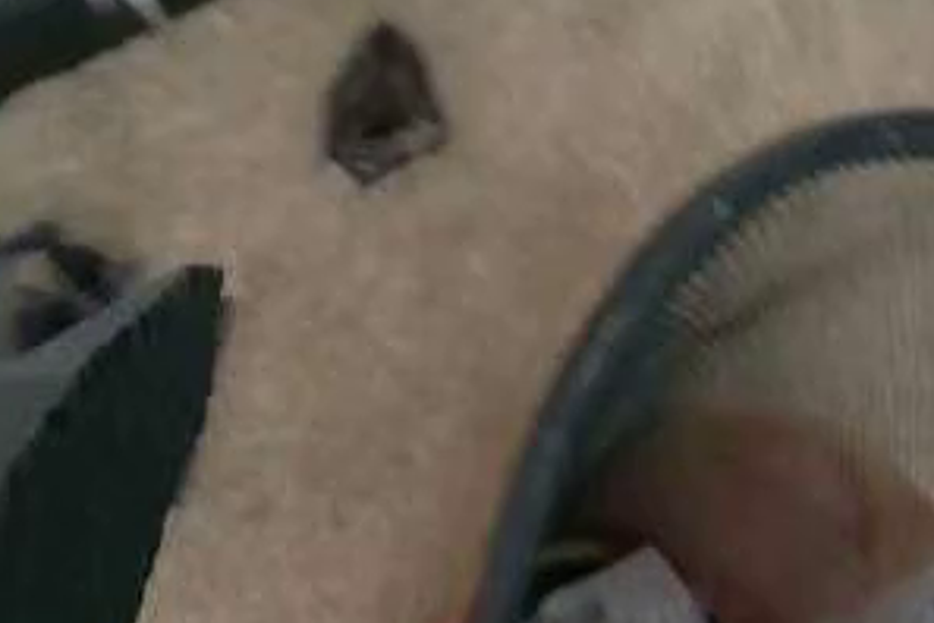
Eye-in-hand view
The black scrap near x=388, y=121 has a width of 5 cm.
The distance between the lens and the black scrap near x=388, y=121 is 47 cm.
